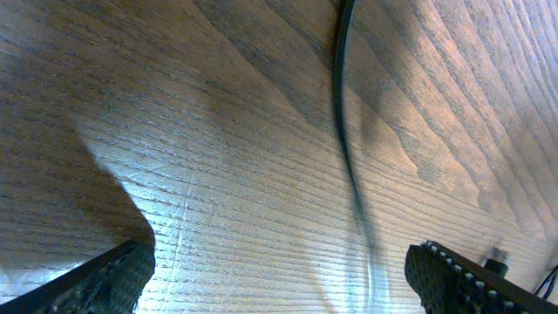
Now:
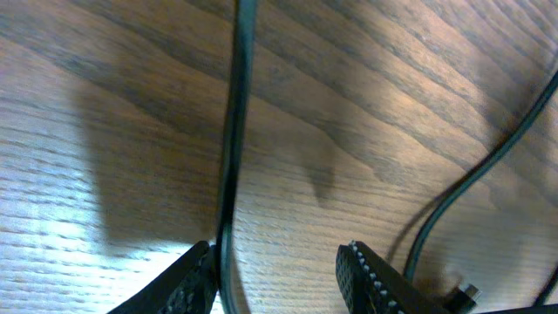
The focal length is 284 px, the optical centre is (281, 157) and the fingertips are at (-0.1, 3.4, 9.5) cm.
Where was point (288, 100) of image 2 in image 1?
[383, 107]
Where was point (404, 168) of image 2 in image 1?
[436, 170]
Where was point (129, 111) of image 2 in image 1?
[281, 101]
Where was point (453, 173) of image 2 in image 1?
[462, 176]
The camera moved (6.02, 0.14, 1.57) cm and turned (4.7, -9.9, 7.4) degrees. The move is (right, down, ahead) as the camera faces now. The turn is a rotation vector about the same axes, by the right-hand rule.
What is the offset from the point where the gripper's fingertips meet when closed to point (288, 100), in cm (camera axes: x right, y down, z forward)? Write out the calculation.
Same point in image 1: (383, 107)
Lens distortion: small
Corrected for the turn = (383, 107) rotated by (-4.7, 9.9, -7.4) degrees = (434, 111)
Disparity in x = 434 - 288 = 146 px
Pixels from centre = 434 - 281 = 153 px
Depth = (focal length * move right - pixels from centre * move ahead) / disparity = (284 * 6.02 - 153 * 1.57) / 146 = (1709.68 - 240.21) / 146 = 1469.47 / 146 = 10.1 cm
Right of the camera = (x - centre x) * depth / focal length = (288 - 281) * 10.1 / 284 = 0.2 cm
Down from the camera = (y - centre y) * depth / focal length = (100 - 157) * 10.1 / 284 = -2.0 cm
Offset = (right, down, depth) - fingertips = (0.2, -2.0, 10.1) - (-0.1, 3.4, 9.5) = (0.3, -5.4, 0.6) cm
Is that point where the fingertips would close? no
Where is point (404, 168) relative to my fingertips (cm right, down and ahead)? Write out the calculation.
Same point in image 1: (436, 170)
Lens distortion: small
Corrected for the turn = (436, 170) rotated by (-4.7, 9.9, -7.4) degrees = (510, 170)
Disparity in x = 510 - 404 = 106 px
Pixels from centre = 510 - 281 = 229 px
Depth = (focal length * move right - pixels from centre * move ahead) / disparity = (284 * 6.02 - 229 * 1.57) / 106 = (1709.68 - 359.53) / 106 = 1350.15 / 106 = 12.7 cm
Right of the camera = (x - centre x) * depth / focal length = (404 - 281) * 12.7 / 284 = 5.5 cm
Down from the camera = (y - centre y) * depth / focal length = (168 - 157) * 12.7 / 284 = 0.5 cm
Offset = (right, down, depth) - fingertips = (5.5, 0.5, 12.7) - (-0.1, 3.4, 9.5) = (5.6, -2.9, 3.2) cm
Is that point where the fingertips would close? no
